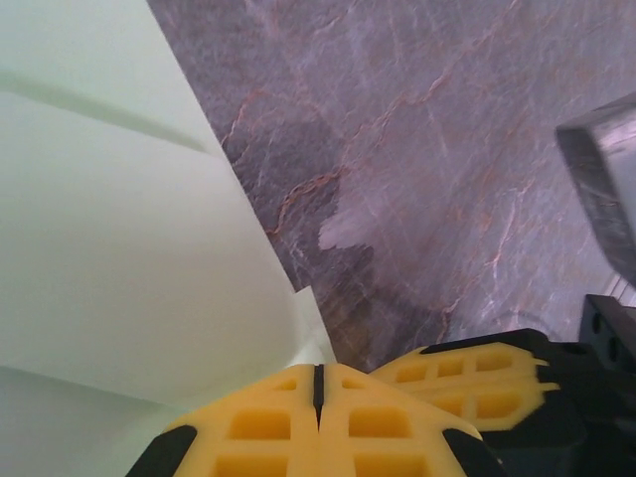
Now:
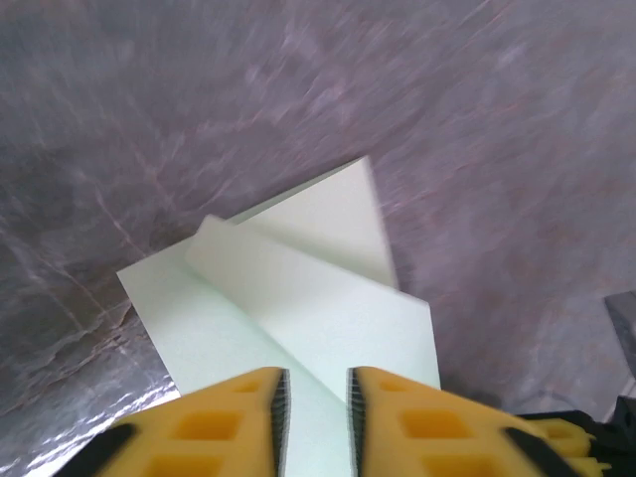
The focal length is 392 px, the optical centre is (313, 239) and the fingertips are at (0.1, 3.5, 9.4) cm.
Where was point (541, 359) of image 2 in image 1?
[501, 275]
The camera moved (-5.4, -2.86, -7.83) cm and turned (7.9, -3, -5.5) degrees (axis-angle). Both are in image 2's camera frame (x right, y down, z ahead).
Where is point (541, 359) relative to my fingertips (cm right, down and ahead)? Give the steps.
In image 1: (501, 275)
Lens distortion: small, but the parallax is too slight for a reliable depth
Estimated depth ≈ 27.7 cm
Right of the camera ≈ 16.3 cm
Down from the camera ≈ 8.6 cm
Offset = (right, down, depth) - fingertips = (16.3, 8.6, 27.7) - (0.1, 3.5, 9.4) = (16.2, 5.1, 18.3) cm
Between the fingers? no
